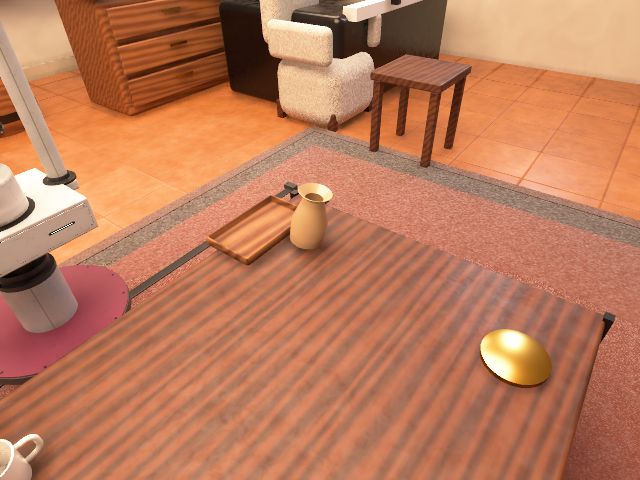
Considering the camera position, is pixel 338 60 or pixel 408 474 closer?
pixel 408 474

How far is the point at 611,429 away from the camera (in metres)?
1.25

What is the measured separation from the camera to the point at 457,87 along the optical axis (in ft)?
8.32

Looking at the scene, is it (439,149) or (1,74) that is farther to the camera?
(439,149)

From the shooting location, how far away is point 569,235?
1.99 m

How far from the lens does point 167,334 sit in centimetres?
102.0

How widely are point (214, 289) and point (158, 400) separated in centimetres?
33.2

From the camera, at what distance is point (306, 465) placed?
774 millimetres

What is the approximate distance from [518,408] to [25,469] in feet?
3.08

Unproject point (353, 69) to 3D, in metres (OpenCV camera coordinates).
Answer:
(0.231, -1.178, 2.895)

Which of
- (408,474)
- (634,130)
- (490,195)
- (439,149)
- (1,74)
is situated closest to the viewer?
(408,474)

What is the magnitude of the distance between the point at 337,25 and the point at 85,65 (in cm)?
202.8

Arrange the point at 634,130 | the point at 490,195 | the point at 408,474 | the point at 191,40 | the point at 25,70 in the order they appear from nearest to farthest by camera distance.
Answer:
the point at 408,474
the point at 490,195
the point at 634,130
the point at 191,40
the point at 25,70

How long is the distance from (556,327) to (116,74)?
3.27 m

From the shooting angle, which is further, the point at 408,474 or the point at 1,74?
the point at 1,74

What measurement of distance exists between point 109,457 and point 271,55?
271.9 cm

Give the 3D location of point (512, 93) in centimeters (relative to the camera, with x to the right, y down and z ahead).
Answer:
(165.3, -125.8, 359.9)

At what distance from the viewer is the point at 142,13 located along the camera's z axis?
3036 mm

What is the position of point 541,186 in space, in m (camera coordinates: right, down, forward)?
(1.269, -0.307, 2.401)

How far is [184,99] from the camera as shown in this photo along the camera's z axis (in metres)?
3.61

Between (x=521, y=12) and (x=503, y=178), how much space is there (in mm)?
2489

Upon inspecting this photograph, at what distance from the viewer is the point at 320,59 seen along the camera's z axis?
2663 mm

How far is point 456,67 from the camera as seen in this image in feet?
8.02
